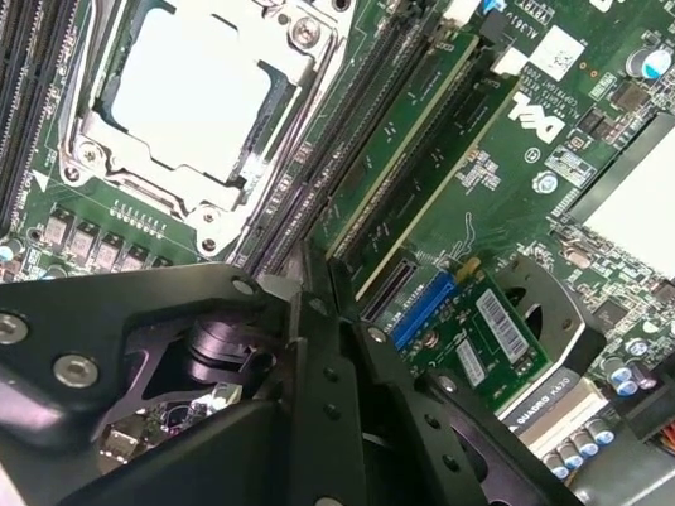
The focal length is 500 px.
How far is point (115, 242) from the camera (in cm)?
19.2
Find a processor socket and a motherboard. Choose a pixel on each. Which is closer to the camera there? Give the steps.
Processor socket: pixel (205, 94), depth: about 16.0 cm
Motherboard: pixel (541, 223), depth: about 18.4 cm
Compare the depths: 16.0 < 18.4
Closer to the camera: processor socket
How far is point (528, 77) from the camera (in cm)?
16.0
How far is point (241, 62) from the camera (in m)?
0.155
